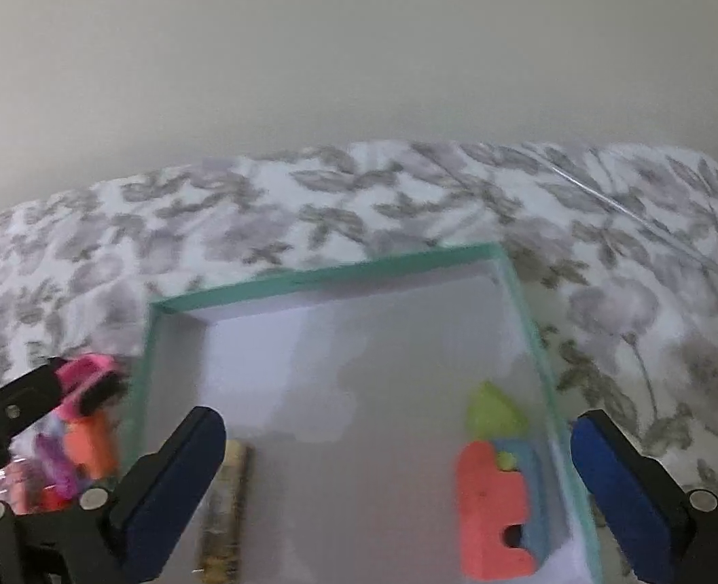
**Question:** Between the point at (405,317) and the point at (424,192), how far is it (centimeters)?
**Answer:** 11.7 centimeters.

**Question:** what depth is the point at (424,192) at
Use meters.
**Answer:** 0.319 meters.

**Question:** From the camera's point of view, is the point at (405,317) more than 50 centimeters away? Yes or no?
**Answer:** No.

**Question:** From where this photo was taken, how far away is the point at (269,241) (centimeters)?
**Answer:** 31.3 centimeters.

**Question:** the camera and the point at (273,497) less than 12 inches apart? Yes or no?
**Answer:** Yes.

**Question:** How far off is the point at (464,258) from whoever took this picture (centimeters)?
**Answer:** 24.8 centimeters.

